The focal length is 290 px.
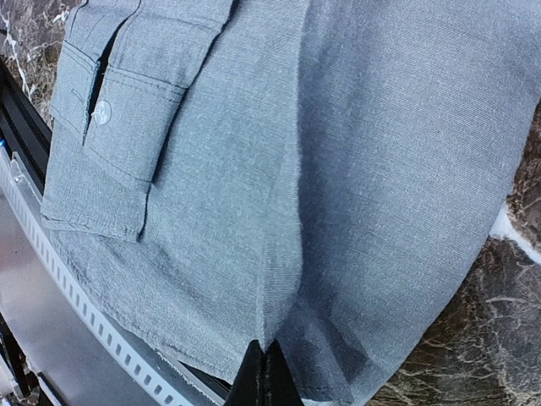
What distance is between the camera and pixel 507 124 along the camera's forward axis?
0.070 metres

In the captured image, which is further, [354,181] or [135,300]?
[135,300]

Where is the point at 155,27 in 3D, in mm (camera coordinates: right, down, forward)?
(-49, -79, 108)

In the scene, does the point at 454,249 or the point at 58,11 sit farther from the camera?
the point at 58,11

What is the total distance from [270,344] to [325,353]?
0.036 metres

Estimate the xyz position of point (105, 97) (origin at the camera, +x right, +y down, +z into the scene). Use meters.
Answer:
(-0.077, -0.051, 0.121)

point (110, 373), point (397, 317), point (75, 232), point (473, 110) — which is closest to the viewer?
point (473, 110)

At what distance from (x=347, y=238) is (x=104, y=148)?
0.119 meters

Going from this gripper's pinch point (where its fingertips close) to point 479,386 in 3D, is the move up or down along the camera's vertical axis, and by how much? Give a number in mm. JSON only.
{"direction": "down", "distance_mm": 31}

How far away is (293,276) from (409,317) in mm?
49

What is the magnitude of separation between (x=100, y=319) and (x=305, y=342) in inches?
6.50

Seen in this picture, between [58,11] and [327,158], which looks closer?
[327,158]

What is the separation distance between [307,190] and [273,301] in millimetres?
46

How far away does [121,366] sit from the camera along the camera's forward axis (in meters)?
0.190

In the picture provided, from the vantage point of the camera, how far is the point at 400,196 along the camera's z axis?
0.090 m

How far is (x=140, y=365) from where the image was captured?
17.6cm

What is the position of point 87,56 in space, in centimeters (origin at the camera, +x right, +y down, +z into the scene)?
(-9.5, -8.0, 12.3)

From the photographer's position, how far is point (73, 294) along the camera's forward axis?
19.8cm

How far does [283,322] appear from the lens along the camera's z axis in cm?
10.8

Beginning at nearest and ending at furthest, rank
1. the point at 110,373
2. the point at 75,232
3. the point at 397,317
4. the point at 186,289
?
the point at 397,317 < the point at 186,289 < the point at 75,232 < the point at 110,373

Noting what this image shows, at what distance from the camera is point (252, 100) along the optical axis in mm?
106

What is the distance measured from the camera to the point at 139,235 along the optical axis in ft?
0.464

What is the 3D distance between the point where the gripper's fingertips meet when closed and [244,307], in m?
0.028

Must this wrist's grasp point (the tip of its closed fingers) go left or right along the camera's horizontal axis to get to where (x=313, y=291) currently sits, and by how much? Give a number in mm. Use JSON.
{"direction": "right", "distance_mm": 19}

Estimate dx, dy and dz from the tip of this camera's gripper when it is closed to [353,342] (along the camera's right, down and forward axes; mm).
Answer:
(37, 5, 12)

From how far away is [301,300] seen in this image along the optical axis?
11.1cm

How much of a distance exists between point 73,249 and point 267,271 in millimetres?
127
